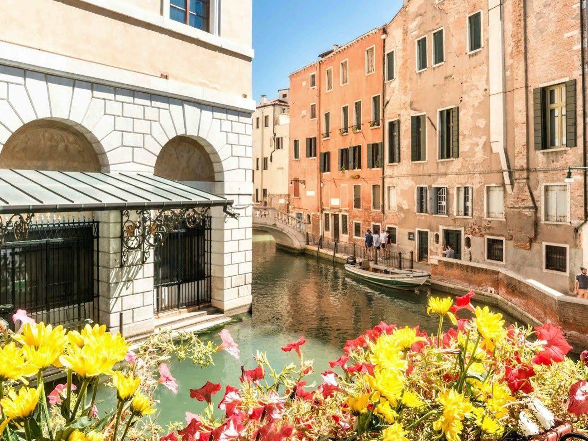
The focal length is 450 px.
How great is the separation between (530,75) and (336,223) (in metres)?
14.7

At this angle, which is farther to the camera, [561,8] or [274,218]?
[274,218]

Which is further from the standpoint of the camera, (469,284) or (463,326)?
(469,284)

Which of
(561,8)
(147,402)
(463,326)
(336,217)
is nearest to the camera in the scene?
(147,402)

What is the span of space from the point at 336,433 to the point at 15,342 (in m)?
1.12

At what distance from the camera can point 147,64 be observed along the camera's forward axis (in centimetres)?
861

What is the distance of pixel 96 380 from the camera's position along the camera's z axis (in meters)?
1.25

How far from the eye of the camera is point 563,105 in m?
14.8

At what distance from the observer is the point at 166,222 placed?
8597mm

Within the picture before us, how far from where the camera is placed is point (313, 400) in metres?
1.81

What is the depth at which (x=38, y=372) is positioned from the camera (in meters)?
1.32

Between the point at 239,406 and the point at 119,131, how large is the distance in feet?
24.8

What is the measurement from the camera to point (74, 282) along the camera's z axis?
8174 mm

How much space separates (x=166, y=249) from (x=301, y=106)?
23.9 metres

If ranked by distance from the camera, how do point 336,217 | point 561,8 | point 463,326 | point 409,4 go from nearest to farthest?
point 463,326
point 561,8
point 409,4
point 336,217

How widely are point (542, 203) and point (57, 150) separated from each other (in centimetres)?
1477

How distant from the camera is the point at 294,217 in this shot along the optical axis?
31.8m

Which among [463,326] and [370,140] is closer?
[463,326]

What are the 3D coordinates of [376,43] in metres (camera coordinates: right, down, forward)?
(4.46, -9.58, 23.71)

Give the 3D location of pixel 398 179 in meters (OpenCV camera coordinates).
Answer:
(5.17, -2.05, 22.15)

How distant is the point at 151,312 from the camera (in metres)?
8.97

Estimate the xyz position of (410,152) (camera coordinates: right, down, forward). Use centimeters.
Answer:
(554, -325, 2118)

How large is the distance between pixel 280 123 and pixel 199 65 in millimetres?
29896
